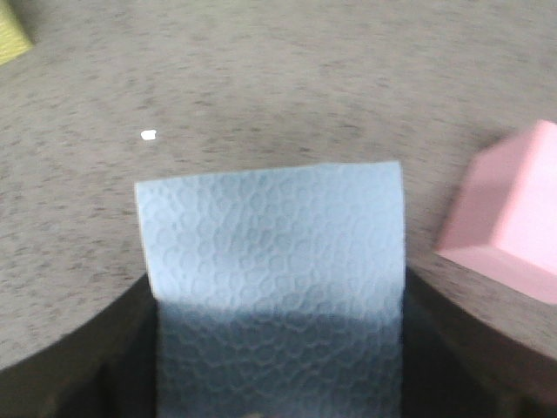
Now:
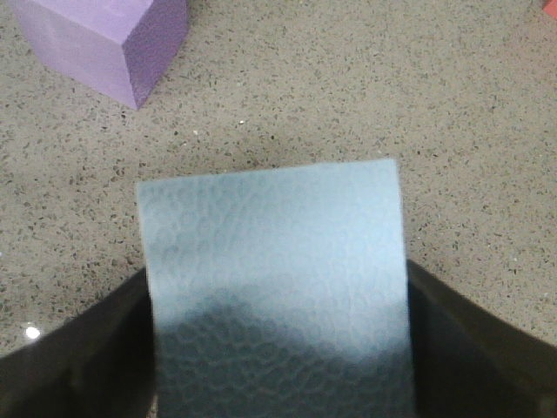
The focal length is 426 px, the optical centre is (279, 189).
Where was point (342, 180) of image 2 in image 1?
moved
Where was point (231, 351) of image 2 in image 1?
moved
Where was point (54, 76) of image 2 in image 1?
out of view
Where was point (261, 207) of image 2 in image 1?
moved
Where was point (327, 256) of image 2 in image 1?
moved
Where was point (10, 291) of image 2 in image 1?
out of view
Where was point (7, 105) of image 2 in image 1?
out of view
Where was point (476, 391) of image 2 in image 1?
on the gripper
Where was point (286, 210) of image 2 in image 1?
moved
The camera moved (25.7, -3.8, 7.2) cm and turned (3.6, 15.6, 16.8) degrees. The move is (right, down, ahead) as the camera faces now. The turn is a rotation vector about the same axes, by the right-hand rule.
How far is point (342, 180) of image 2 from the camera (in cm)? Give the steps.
In image 1: it moved, so can't triangulate
Depth ~ 9.2 cm
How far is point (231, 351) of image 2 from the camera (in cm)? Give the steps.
In image 1: it moved, so can't triangulate
Depth ~ 8.9 cm
